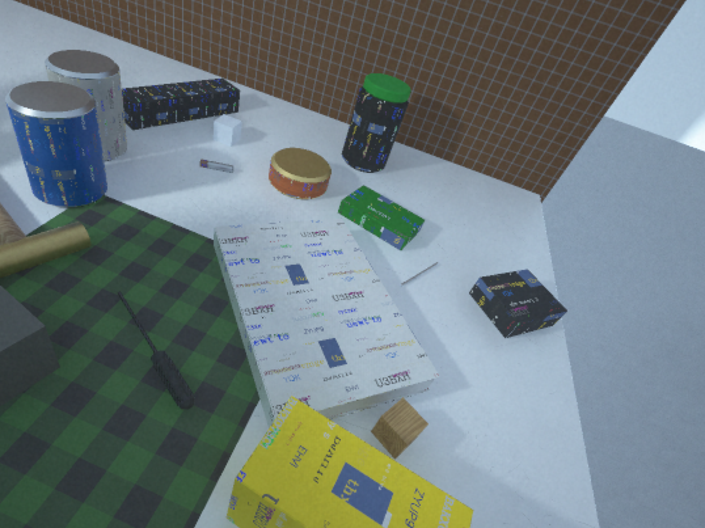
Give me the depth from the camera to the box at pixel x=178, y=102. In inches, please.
23.7in
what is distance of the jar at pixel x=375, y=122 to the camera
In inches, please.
23.8in
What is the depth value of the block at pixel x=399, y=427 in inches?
12.9in
